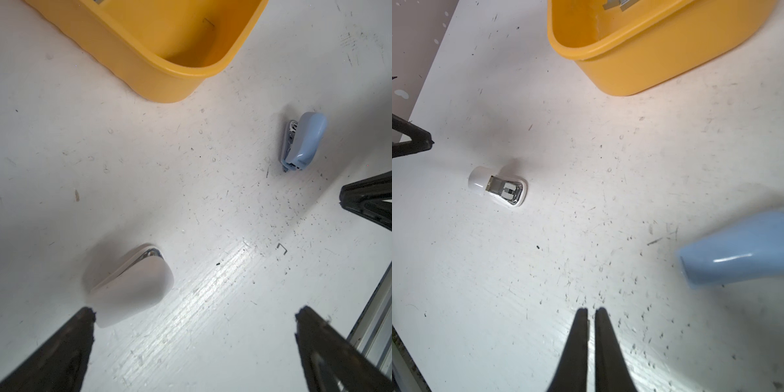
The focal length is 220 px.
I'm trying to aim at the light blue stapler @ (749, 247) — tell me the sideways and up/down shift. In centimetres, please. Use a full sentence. To line the gripper up with the light blue stapler @ (749, 247), it should move 7.1 centimeters right and 2.4 centimeters up.
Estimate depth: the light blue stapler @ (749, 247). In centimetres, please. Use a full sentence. The depth of the light blue stapler @ (749, 247) is 9.6 centimeters.
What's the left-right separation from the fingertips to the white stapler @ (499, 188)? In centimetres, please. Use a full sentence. Relative to the jaws, the side-to-side position of the white stapler @ (499, 188) is 10.0 centimeters left.
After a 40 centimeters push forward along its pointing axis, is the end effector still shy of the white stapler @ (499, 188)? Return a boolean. False
